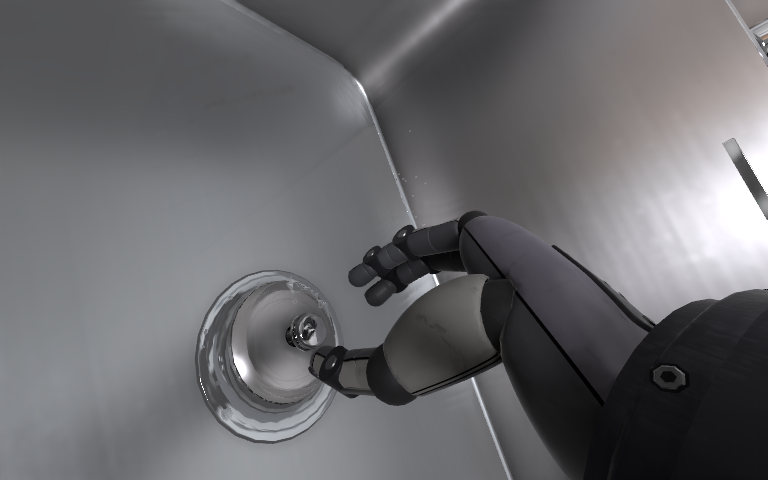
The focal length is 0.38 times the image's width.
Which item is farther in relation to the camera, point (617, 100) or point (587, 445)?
point (617, 100)

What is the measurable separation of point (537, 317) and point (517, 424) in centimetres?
29.8

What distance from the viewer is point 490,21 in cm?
29.5

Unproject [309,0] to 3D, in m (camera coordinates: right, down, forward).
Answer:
(-0.066, -0.212, 0.274)

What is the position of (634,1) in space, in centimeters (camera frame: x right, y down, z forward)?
(19.2, -18.3, 23.7)

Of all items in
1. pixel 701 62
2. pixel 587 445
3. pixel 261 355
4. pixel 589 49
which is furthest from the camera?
pixel 589 49

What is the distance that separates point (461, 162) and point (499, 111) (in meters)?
0.057

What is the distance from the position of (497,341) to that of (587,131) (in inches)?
10.12

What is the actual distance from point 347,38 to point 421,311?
1.109ft

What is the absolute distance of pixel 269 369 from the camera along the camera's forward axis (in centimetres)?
15.8

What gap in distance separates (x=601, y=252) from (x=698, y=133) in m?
0.103

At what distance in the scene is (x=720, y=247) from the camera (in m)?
0.218

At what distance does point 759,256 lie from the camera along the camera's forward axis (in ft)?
0.683

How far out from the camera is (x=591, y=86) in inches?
10.01

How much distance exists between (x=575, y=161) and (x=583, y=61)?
82mm

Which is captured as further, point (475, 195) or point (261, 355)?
point (475, 195)

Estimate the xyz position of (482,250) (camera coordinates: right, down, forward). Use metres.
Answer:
(0.030, 0.003, 0.094)

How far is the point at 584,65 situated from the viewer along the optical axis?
0.840 feet

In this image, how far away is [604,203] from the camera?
0.253 metres

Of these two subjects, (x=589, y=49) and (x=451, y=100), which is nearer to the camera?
(x=589, y=49)

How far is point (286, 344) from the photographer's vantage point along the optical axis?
0.555 ft

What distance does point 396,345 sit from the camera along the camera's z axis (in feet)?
0.287

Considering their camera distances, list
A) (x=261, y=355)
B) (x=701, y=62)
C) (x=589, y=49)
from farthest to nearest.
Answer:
(x=589, y=49)
(x=701, y=62)
(x=261, y=355)
